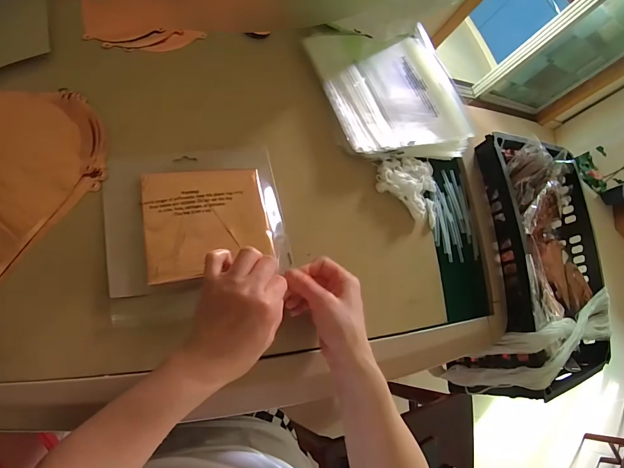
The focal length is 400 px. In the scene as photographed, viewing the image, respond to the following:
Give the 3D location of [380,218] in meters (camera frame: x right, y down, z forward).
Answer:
(0.092, -0.022, 0.522)

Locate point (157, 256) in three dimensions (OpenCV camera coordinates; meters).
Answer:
(-0.156, 0.022, 0.381)

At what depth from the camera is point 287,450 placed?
48.5 centimetres

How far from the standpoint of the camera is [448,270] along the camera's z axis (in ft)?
1.83

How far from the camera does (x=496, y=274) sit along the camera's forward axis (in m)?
0.59

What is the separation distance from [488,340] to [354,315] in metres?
0.33

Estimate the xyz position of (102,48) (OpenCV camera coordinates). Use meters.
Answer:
(-0.266, -0.268, 0.444)

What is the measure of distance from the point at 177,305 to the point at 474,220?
46.9 centimetres

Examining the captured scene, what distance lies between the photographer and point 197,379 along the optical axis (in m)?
0.30

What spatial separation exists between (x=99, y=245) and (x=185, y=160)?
5.57 inches

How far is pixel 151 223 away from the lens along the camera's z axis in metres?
0.39

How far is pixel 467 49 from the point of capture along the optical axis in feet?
7.76

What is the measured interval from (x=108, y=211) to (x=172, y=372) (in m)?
0.20

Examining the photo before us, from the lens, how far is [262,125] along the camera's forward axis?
486 millimetres

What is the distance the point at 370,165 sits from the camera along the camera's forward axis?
1.749 ft

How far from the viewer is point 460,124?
1.976 ft

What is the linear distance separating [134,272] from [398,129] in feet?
1.32
